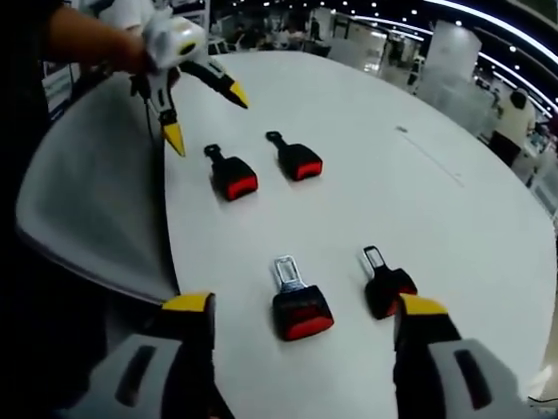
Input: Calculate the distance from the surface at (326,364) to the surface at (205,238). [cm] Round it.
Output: 20
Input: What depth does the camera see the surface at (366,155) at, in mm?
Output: 389
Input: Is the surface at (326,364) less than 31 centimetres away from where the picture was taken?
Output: Yes
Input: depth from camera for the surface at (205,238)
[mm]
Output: 248
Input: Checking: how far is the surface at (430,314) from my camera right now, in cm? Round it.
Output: 7
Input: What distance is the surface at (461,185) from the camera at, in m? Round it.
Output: 0.36
